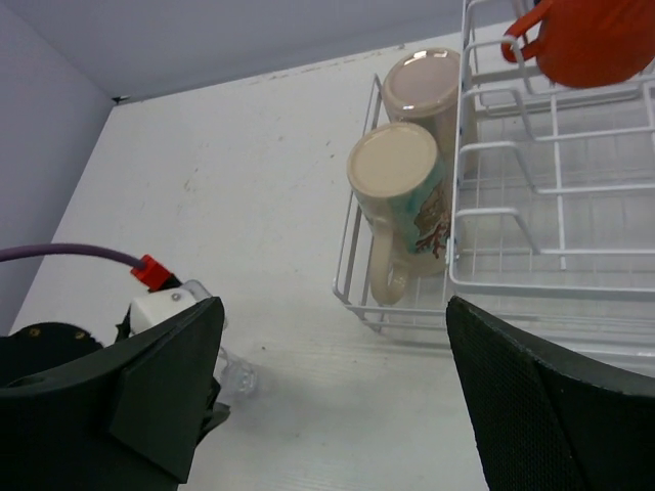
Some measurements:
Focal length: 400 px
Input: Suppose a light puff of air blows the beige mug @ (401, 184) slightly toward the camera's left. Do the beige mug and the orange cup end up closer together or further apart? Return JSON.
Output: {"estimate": "further apart"}
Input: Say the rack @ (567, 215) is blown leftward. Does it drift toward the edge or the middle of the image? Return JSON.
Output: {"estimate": "the middle"}
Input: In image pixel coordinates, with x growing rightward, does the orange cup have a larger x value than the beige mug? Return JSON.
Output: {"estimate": "yes"}
